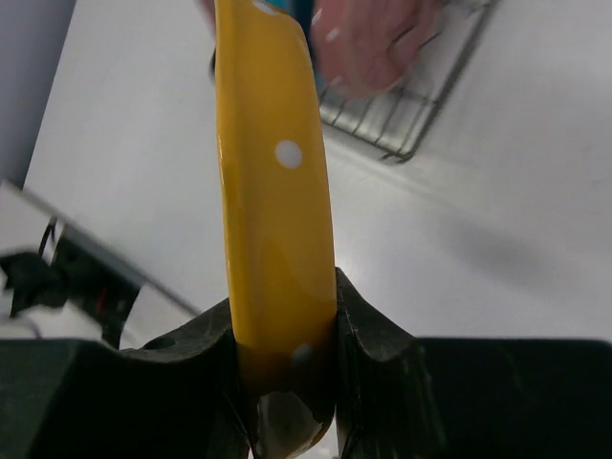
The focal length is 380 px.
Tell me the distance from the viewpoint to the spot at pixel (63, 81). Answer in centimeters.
66.8 cm
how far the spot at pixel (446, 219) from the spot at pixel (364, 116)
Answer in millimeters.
157 mm
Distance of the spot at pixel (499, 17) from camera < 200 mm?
No
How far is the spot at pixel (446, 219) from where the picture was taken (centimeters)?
43.2 cm
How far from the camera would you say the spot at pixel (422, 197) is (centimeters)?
44.2 cm
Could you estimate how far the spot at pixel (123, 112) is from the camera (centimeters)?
61.3 cm
